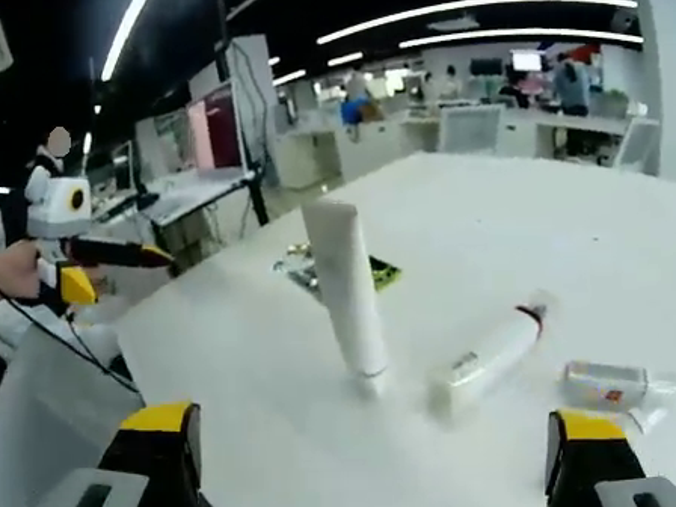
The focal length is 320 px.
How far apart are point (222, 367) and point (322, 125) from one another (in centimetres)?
340.5

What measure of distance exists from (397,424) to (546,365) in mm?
158

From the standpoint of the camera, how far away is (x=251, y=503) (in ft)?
0.648

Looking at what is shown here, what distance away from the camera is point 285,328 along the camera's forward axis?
0.406 metres

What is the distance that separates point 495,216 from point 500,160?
1.633 feet

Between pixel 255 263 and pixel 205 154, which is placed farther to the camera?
pixel 205 154

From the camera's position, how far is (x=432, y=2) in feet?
12.071

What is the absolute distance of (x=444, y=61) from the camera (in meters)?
4.805

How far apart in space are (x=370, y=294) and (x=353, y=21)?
5.847 metres

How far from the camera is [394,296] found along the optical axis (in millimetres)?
417

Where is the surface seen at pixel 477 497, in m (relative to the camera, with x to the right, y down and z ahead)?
(0.098, 0.178, 0.166)

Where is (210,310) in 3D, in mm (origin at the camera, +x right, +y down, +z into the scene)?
(-210, 91, 489)

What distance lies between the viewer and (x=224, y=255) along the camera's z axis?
0.681 meters

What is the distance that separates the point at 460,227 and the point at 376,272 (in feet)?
0.658

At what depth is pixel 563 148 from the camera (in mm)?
2680

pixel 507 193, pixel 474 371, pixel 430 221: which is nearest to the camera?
pixel 474 371

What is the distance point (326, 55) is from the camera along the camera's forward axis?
506.3 centimetres

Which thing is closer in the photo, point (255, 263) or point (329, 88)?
point (255, 263)

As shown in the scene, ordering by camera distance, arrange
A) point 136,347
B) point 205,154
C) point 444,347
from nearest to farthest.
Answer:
point 444,347
point 136,347
point 205,154

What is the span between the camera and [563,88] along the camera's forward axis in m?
2.995

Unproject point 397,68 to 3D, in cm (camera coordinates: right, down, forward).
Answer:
(104.5, -346.2, 516.8)

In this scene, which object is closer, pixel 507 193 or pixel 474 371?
pixel 474 371

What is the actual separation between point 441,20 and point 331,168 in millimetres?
3582
